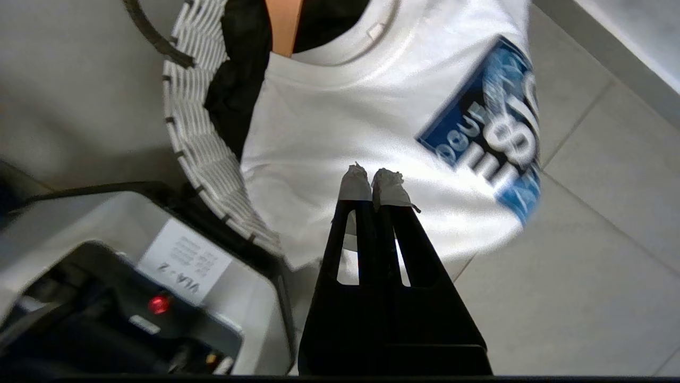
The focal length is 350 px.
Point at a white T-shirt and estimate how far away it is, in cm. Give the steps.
Location: (411, 105)
Endpoints: (246, 139), (536, 123)
Apparent size = sqrt((536 - 246)^2 + (139 - 123)^2) = 290 px
Real size ≈ 28.1 cm
Depth = focal length * real size / apparent size = 350 * 28.1 / 290 = 33.9 cm
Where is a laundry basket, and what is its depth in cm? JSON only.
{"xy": [206, 157], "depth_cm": 41.0}
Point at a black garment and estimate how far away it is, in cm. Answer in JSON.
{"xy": [329, 17], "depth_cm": 36.0}
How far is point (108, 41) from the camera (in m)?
0.63
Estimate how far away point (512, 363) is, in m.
0.81
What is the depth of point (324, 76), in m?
0.34
